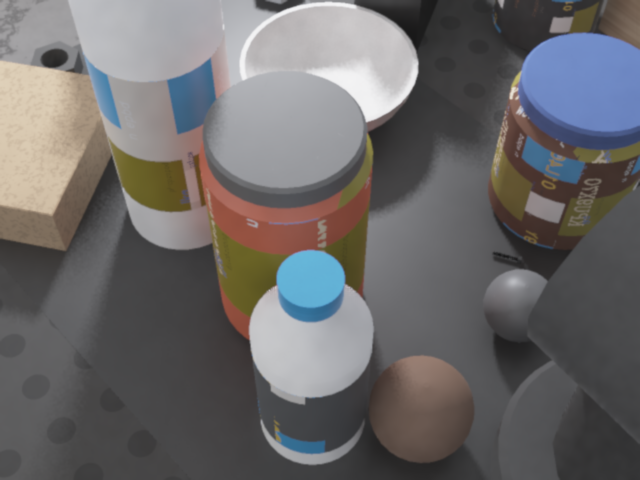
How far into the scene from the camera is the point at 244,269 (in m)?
0.471

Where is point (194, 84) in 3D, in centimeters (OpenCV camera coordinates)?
(-6.6, -8.1, 47.2)

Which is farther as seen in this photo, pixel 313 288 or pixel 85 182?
pixel 85 182

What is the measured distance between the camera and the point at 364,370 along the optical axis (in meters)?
0.437

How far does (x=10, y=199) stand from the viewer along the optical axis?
0.556m

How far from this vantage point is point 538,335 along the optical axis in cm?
37.5

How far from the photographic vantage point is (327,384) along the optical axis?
0.420 meters

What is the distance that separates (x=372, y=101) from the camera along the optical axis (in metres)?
0.652

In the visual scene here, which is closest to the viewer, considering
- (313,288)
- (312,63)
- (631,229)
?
(631,229)

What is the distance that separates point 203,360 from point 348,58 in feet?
0.864

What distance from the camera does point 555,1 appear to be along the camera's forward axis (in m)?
0.638

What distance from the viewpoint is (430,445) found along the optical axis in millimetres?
462

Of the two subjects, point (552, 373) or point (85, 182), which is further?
point (85, 182)

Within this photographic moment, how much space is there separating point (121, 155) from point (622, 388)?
12.15 inches

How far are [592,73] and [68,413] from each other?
358 millimetres

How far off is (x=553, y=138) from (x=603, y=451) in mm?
185

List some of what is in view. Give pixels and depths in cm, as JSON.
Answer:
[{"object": "ball", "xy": [421, 409], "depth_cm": 45.9}]

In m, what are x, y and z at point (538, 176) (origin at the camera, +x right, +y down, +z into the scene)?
(0.128, -0.037, 0.530)
